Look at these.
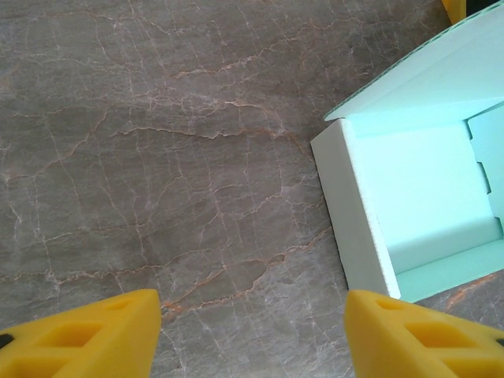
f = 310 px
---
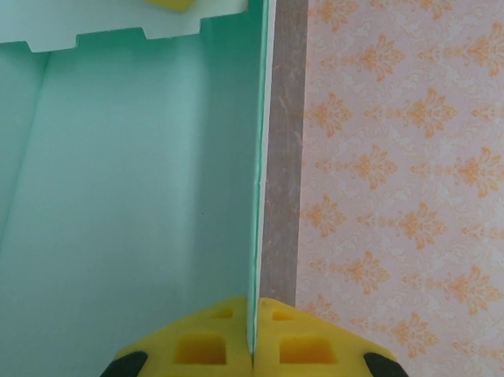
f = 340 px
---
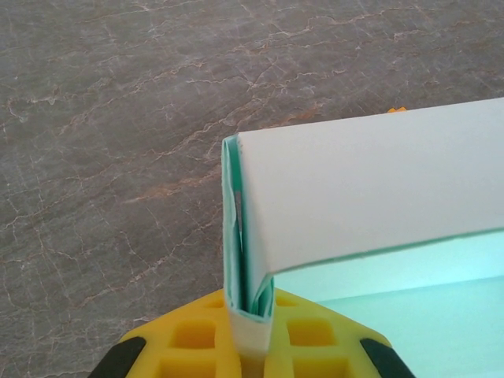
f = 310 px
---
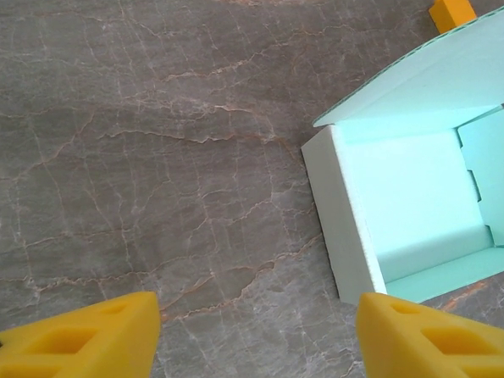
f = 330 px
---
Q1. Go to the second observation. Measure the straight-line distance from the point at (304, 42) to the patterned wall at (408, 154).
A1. 204 mm

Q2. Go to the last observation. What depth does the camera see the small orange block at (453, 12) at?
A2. 281 mm

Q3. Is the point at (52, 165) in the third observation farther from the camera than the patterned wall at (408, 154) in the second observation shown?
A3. no

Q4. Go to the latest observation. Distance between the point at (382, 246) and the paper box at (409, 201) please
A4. 42 mm

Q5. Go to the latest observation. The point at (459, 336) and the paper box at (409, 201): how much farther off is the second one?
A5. 169 mm

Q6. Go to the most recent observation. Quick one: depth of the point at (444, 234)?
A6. 244 mm

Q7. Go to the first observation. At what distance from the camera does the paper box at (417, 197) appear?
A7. 223 mm

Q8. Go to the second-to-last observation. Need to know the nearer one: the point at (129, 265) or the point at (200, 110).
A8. the point at (129, 265)

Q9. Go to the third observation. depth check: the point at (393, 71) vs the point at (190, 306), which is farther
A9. the point at (393, 71)

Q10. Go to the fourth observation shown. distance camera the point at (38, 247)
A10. 160 mm

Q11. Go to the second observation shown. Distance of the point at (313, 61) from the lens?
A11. 477 mm

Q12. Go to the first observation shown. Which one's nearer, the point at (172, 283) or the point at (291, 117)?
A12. the point at (172, 283)

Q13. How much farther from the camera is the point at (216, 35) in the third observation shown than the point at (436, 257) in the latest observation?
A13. 64 mm

